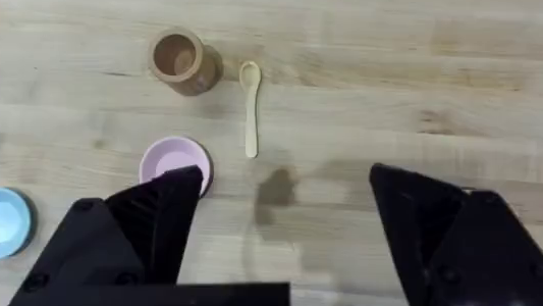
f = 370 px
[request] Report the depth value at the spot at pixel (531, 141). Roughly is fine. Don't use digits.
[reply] Four hundred one millimetres
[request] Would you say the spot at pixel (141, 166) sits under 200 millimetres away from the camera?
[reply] No
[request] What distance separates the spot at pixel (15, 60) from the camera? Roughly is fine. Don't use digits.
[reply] Four hundred fifty-five millimetres
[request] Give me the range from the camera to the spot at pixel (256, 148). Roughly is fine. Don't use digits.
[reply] Four hundred eighteen millimetres
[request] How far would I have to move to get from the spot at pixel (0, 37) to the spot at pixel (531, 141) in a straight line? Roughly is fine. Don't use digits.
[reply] Six hundred thirty-one millimetres
